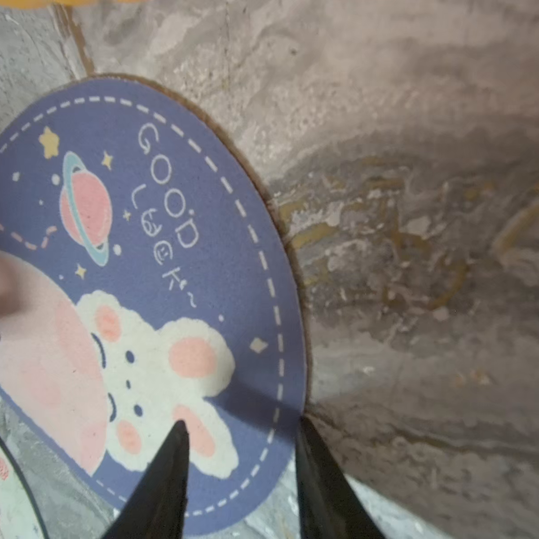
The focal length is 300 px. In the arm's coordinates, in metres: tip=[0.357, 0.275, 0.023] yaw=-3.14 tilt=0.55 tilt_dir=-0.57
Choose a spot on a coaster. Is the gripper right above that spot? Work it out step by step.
Coaster: pixel (137, 290)
Spot straight below the gripper: (261, 418)
Gap right in the picture ≈ -0.053 m
Gap up in the picture ≈ 0.036 m
Picture right, in the arm's axes = (cos(yaw), sin(yaw)) = (cos(-3.14), sin(-3.14)) = (-1.000, -0.002)
Picture up, in the arm's axes = (-sin(yaw), cos(yaw)) = (0.002, -1.000)
Move = gap right × picture right + gap up × picture up = -0.053 × (-1.000, -0.002) + 0.036 × (0.002, -1.000) = (0.053, -0.036) m
Target = tip + move = (0.357, 0.275) + (0.053, -0.036) = (0.410, 0.239) m
Distance to move = √(0.053² + (-0.036)²) = 0.064 m
Lined up (within 0.02 m)? 0.064 ≥ 0.02, so no
